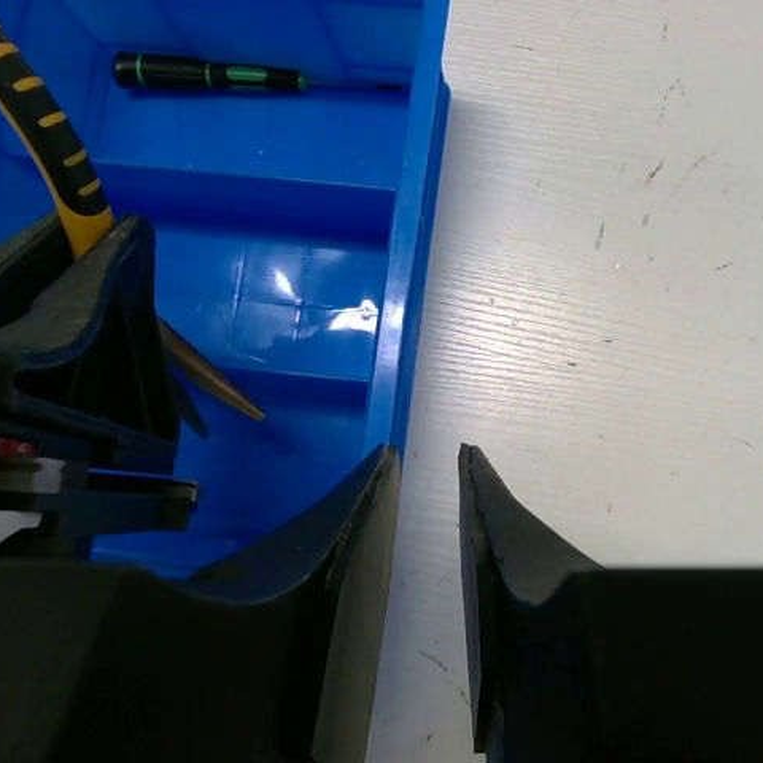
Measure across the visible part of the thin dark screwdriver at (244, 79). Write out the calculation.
Actual span ~ 13.5 cm
Edge pixels: (113, 69), (379, 90)
Span in pixels = sqrt((379 - 113)**2 + (90 - 69)**2) = 267 px
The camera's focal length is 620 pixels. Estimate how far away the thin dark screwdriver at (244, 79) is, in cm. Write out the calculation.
Distance from the camera = focal length * actual span / span in pixels = 620 * 13.5 / 267 = 31.3 cm
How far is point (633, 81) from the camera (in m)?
0.328
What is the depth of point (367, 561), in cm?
10.9
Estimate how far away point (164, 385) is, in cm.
20.5
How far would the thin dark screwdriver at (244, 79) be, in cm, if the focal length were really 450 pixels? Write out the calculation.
Distance from the camera = focal length * actual span / span in pixels = 450 * 13.5 / 267 = 22.8 cm
